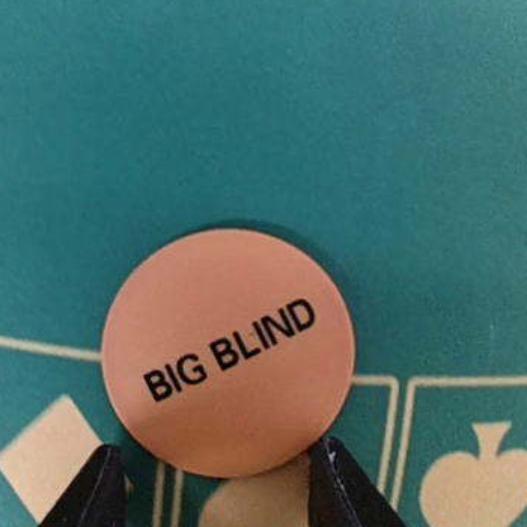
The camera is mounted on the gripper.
> need width of the orange disc
A rough figure will do. Reply in plain English.
0.05 metres, roughly.
